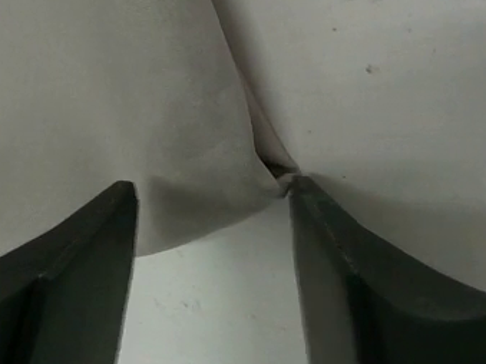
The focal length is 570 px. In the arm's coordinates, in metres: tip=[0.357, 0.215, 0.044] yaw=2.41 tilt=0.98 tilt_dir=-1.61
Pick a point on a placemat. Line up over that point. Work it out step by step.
Placemat: at (16, 13)
Where the gripper would land: (236, 183)
Offset right in the picture ≈ -0.109 m
Offset up in the picture ≈ 0.047 m
Picture right, in the arm's axes = (cos(yaw), sin(yaw)) = (cos(2.41), sin(2.41)) = (-0.744, 0.668)
Picture up, in the arm's axes = (-sin(yaw), cos(yaw)) = (-0.668, -0.744)
Move = offset right * picture right + offset up * picture up = -0.109 * (-0.744, 0.668) + 0.047 * (-0.668, -0.744) = (0.050, -0.108) m
New position = tip + move = (0.357, 0.215) + (0.050, -0.108) = (0.407, 0.107) m
Distance to move = sqrt(0.050^2 + (-0.108)^2) = 0.119 m
Lined up already (within 0.02 m)? 0.119 >= 0.02, so no
